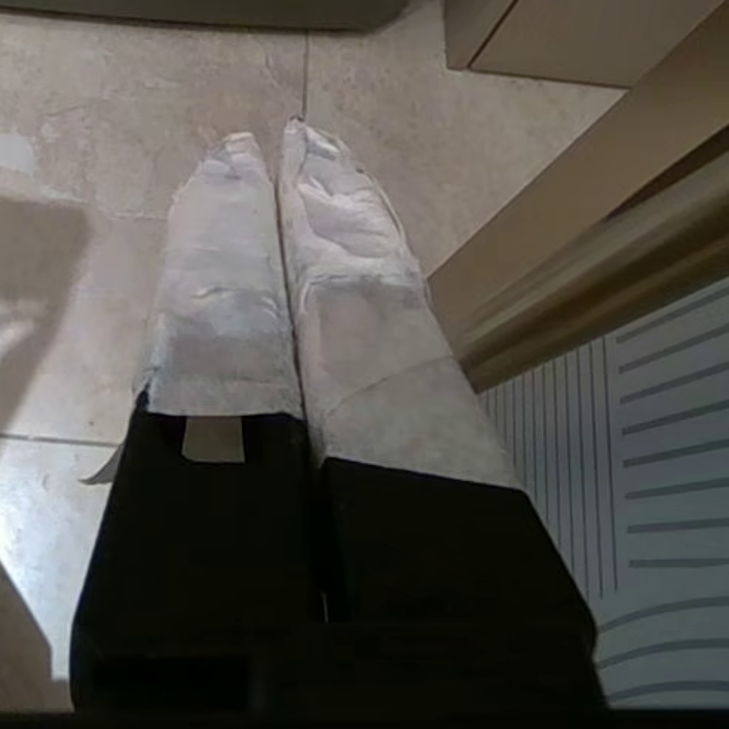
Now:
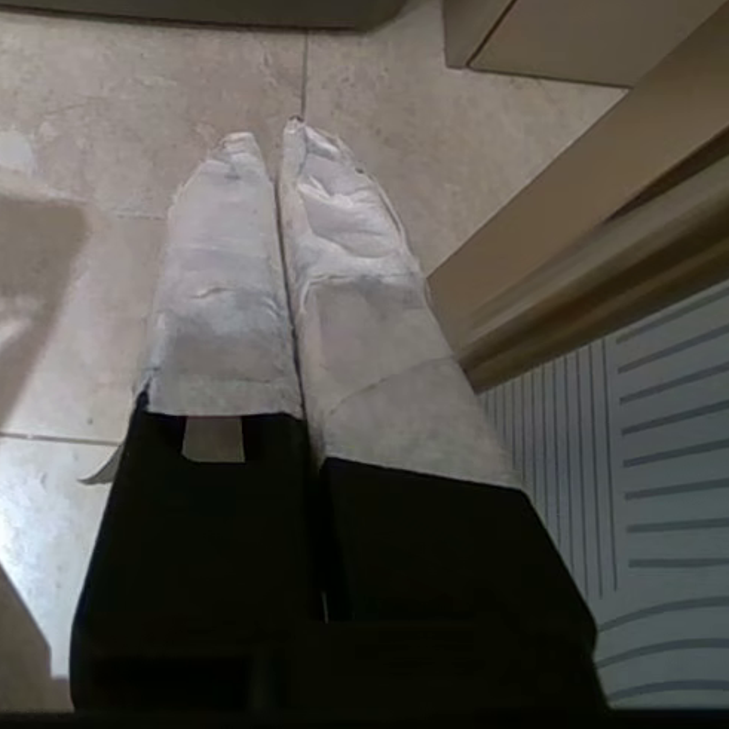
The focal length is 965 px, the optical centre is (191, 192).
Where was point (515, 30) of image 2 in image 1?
[516, 31]
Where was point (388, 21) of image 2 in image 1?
[389, 23]
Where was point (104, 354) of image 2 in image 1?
[105, 355]
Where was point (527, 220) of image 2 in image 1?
[528, 220]
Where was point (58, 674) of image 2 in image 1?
[59, 675]
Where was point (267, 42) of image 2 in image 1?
[269, 43]
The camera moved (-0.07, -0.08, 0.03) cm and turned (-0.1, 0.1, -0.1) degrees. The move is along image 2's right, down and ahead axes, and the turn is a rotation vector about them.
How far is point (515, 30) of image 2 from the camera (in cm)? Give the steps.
In image 1: (516, 31)
Lens distortion: small
Corrected for the turn = (516, 31) rotated by (0.1, -0.1, 0.1) degrees = (515, 30)
Shift in x = 515 − 515 = 0 px, too small to triangulate
Estimated depth ≈ 81.5 cm
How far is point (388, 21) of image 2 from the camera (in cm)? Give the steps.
In image 1: (389, 23)
Lens distortion: small
Corrected for the turn = (389, 23) rotated by (0.1, -0.1, 0.1) degrees = (388, 22)
Shift in y = 22 − 21 = 1 px, too small to triangulate
Estimated depth ≈ 89.9 cm
